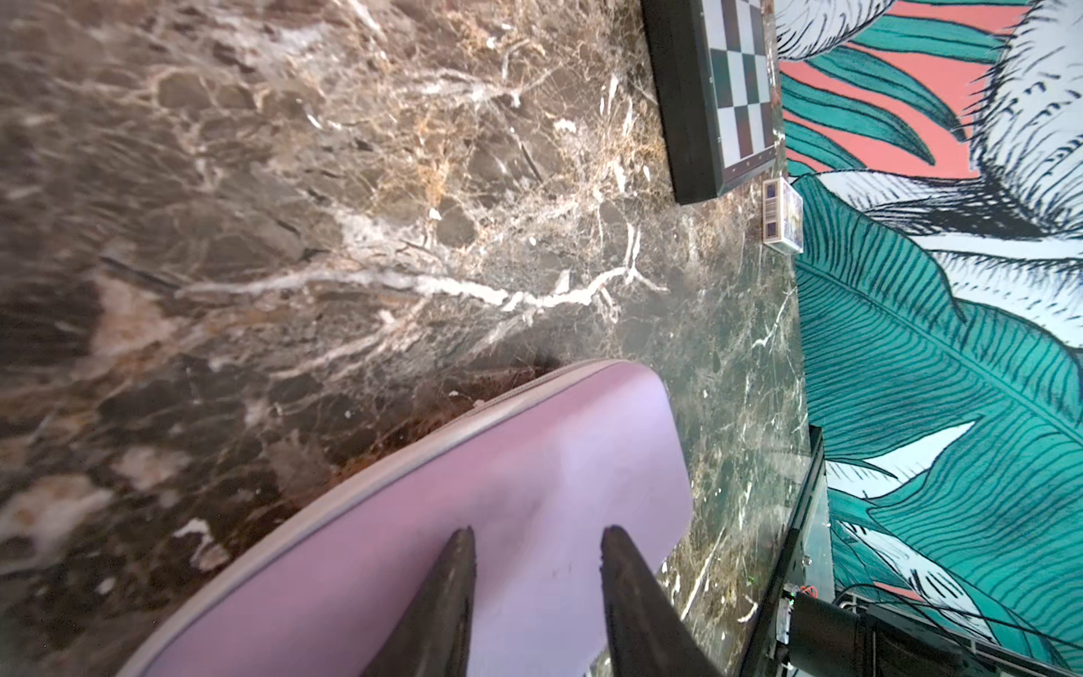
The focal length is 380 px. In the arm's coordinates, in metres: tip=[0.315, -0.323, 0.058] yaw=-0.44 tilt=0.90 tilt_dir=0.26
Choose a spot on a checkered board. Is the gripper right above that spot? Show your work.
Checkered board: at (750, 109)
Where the gripper would land: (506, 530)
Gap right in the picture ≈ 0.237 m
Gap up in the picture ≈ 0.212 m
Picture right, in the arm's axes = (cos(yaw), sin(yaw)) = (cos(-0.44), sin(-0.44)) = (0.905, -0.426)
Picture up, in the arm's axes = (-sin(yaw), cos(yaw)) = (0.426, 0.905)
Move = gap right × picture right + gap up × picture up = 0.237 × (0.905, -0.426) + 0.212 × (0.426, 0.905) = (0.305, 0.091) m
New position = tip + move = (0.315, -0.323) + (0.305, 0.091) = (0.620, -0.232) m
Distance to move = √(0.305² + 0.091²) = 0.318 m
Lined up (within 0.02 m)? 0.318 ≥ 0.02, so no
